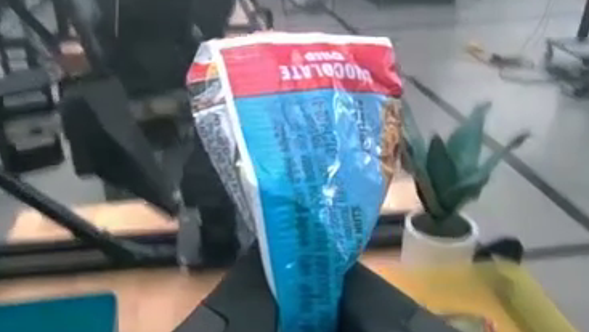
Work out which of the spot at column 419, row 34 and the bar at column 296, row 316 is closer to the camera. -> bar at column 296, row 316
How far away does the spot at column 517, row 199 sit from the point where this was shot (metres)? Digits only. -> 2.60
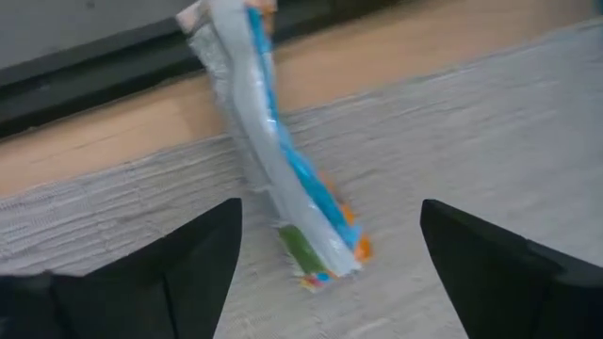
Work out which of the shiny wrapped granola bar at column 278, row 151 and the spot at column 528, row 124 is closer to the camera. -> shiny wrapped granola bar at column 278, row 151
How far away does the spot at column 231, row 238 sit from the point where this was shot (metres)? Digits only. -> 0.10
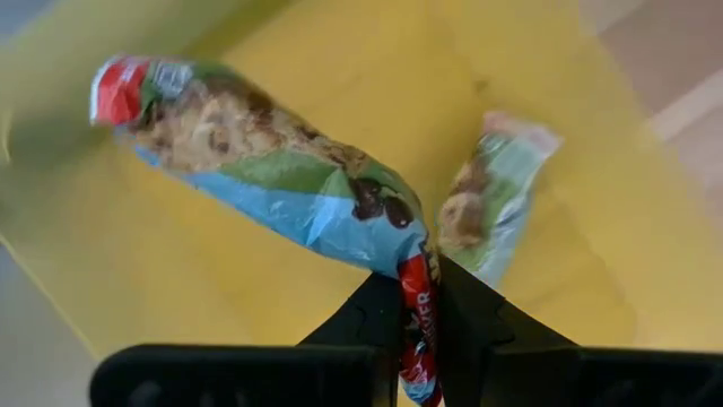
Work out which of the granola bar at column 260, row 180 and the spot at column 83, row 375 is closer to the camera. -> granola bar at column 260, row 180
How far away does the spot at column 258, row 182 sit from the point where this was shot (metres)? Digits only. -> 0.08
